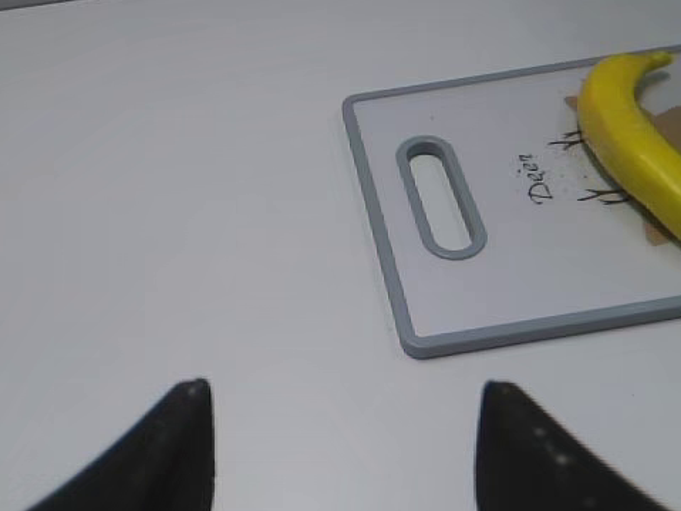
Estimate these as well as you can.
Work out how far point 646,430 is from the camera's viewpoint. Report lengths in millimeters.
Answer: 355 mm
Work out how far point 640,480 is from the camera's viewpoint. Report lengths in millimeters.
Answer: 339 mm
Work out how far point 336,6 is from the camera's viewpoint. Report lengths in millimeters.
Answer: 618 mm
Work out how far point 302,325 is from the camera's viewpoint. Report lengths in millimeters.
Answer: 404 mm
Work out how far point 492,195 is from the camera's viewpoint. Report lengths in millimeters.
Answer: 453 mm
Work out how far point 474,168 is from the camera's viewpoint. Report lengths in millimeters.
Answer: 469 mm
